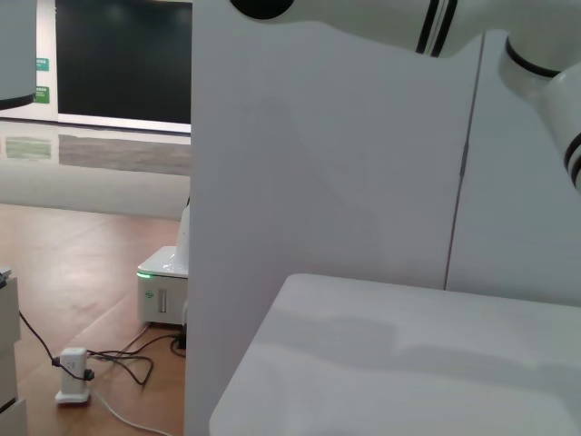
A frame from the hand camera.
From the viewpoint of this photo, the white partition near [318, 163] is 2.5 ft away.
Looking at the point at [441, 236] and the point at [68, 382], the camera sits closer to the point at [441, 236].
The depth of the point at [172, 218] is 12.4 ft.
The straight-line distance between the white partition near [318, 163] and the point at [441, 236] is 0.7 ft.
